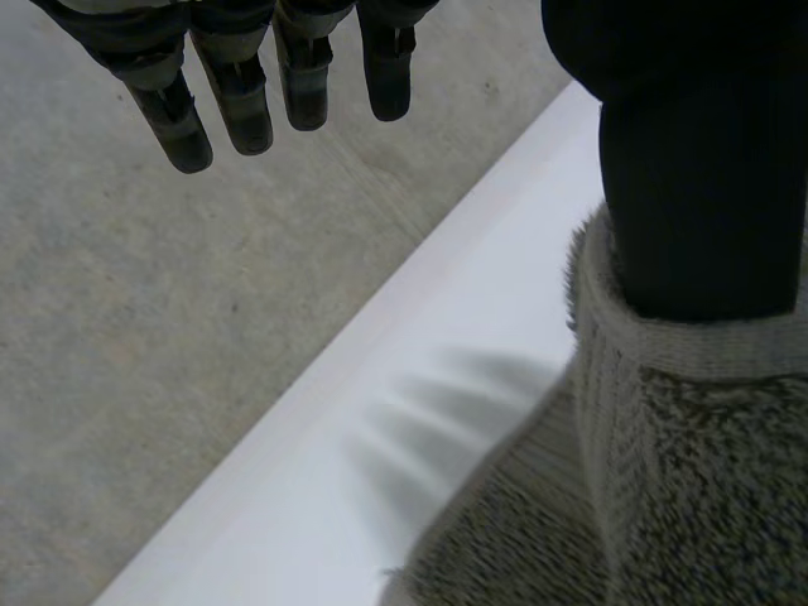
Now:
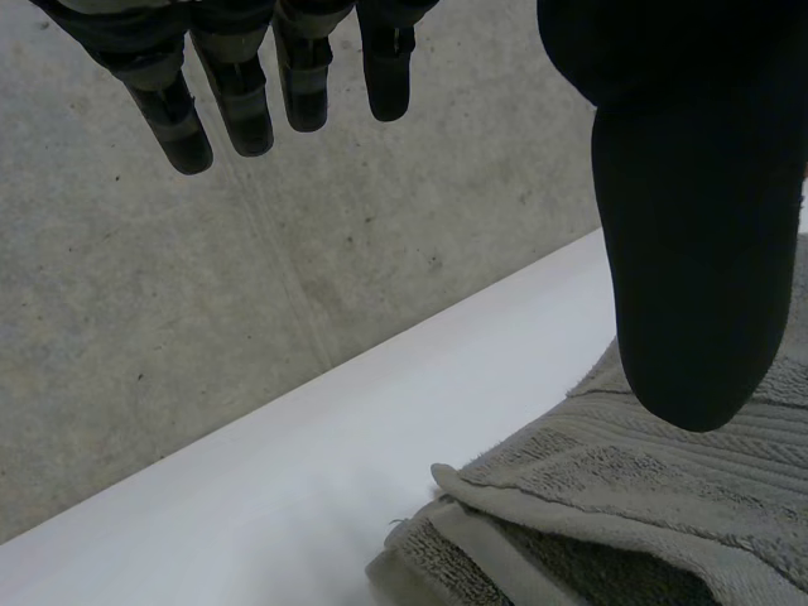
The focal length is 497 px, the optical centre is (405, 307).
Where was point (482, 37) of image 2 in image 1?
out of view
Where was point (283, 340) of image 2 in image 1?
[363, 224]
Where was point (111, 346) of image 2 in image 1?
[193, 285]
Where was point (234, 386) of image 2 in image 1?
[332, 289]
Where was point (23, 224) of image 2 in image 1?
[46, 180]
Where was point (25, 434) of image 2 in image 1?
[148, 402]
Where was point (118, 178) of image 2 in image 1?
[121, 97]
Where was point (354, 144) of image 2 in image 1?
out of view
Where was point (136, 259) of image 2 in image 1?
[179, 183]
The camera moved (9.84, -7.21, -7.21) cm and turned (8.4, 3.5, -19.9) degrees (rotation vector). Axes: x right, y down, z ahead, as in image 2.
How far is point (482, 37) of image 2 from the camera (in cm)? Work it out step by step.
In image 1: out of view, so can't triangulate
Depth ≈ 78.5 cm
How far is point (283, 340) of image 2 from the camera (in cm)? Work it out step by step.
In image 1: (363, 224)
Lens distortion: small
Without the rotation = (363, 224) rotated by (-8.4, -3.5, 19.9) degrees = (352, 282)
Shift in x = 352 - 283 = 69 px
Pixels from centre = 352 - 405 = -53 px
Depth = (focal length × move right - pixels from centre × move ahead) / shift = (497 × 9.84 - (-53) × (-7.21)) / 69 = (4890.48 - 382.13) / 69 = 4508.35 / 69 = 65.3 cm
